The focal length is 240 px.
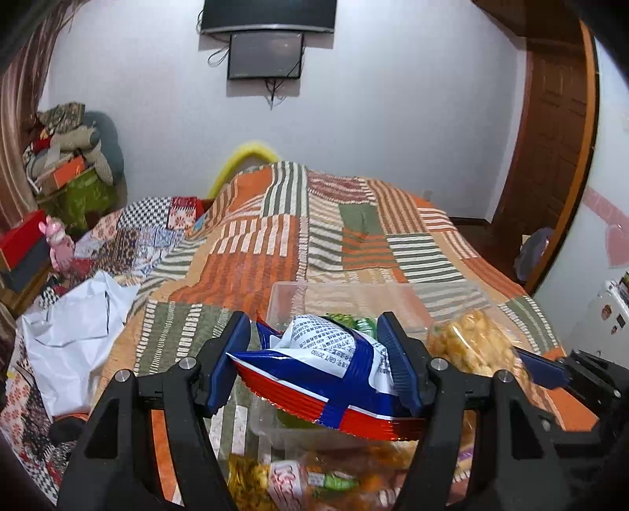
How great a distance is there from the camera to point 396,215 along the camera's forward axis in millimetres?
603

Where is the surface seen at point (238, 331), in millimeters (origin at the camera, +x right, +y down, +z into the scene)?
(-34, 34, 97)

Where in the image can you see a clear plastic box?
(283, 299)

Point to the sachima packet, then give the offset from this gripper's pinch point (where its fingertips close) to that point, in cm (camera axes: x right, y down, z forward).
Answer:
(476,346), offset (9.3, 1.9, -2.1)

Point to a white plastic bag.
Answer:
(75,346)

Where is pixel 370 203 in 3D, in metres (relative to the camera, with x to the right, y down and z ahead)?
(0.145, -0.136, 0.625)

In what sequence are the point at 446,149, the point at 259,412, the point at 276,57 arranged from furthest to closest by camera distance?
the point at 446,149
the point at 276,57
the point at 259,412

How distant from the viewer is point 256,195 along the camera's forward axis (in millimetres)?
575

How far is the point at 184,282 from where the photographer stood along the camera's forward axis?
36.8 cm

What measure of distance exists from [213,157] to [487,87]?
2.06 meters

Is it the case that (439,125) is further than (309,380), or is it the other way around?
(439,125)

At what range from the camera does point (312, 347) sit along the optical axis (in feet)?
0.30

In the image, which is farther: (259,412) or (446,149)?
(446,149)

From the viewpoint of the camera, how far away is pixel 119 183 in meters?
1.14

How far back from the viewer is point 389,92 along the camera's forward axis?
1197 mm

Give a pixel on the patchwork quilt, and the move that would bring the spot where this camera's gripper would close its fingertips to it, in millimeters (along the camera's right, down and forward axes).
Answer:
(275, 256), offset (-71, -31, 300)

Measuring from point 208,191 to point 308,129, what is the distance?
0.72 meters

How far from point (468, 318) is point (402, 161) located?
1.61 meters

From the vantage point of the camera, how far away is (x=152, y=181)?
123.1 centimetres

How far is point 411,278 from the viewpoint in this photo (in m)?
0.43

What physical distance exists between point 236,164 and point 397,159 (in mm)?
1041
